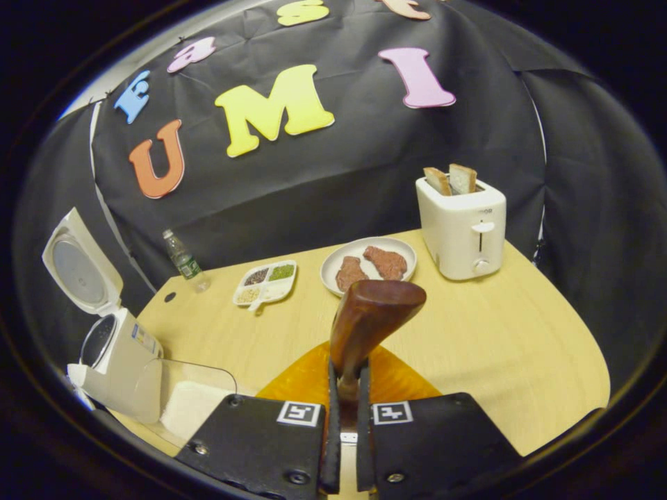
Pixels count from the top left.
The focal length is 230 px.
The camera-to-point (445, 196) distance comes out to 30.2 cm.
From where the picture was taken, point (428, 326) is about 27.8 cm away.
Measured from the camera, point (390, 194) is 61.5 cm away.
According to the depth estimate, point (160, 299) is 59.6 cm from the camera.
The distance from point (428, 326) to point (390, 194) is 45.7 cm.
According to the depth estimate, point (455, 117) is 48.1 cm from the camera.
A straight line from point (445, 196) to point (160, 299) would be 89.7 cm long.
